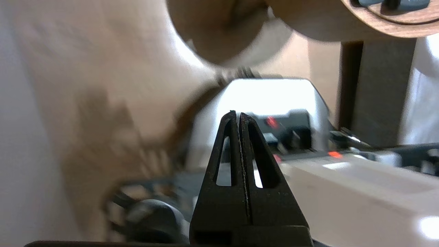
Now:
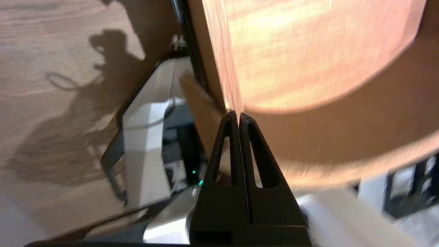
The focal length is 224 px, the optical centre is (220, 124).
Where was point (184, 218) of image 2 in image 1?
hidden
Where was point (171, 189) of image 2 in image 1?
hidden
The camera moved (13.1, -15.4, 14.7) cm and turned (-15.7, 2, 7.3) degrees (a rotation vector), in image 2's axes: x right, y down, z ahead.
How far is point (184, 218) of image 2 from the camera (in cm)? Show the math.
Same point in image 1: hidden, so can't triangulate
Depth by eye ≈ 28.6 cm
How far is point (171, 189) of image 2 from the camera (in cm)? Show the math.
Same point in image 1: hidden, so can't triangulate
Depth by eye ≈ 66.3 cm
